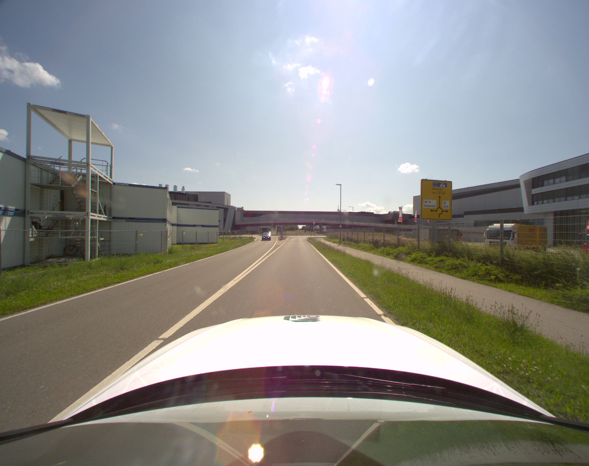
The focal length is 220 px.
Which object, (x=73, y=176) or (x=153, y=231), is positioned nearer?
(x=73, y=176)

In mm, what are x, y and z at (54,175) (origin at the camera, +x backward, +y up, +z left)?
(-13812, 3467, 15306)

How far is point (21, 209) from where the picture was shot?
36.6ft

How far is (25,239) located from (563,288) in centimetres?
2141

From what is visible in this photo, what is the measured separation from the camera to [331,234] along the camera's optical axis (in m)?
43.4

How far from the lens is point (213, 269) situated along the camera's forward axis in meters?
9.36

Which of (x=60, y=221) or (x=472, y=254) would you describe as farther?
(x=60, y=221)

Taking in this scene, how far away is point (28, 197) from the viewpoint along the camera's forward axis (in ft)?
37.8

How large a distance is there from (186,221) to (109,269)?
92.4 ft

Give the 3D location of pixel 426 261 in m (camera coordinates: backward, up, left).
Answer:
(-10.57, -1.40, -6.13)

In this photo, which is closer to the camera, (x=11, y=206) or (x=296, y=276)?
(x=296, y=276)

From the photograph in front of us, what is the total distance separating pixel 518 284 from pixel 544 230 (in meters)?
1.62

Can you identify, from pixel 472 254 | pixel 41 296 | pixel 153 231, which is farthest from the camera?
pixel 153 231

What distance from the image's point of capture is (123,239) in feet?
56.8

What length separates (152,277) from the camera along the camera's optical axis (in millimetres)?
7629

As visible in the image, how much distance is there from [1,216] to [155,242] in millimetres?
8691

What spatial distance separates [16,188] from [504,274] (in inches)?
827

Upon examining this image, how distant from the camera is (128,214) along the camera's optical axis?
17441mm

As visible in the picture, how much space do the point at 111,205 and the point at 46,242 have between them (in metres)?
4.54

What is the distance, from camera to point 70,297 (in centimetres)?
539

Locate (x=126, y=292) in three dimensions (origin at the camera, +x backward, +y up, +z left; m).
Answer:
(-5.68, -1.56, 4.44)

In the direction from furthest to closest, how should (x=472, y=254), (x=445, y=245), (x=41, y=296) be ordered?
(x=445, y=245), (x=472, y=254), (x=41, y=296)

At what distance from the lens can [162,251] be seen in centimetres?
1504
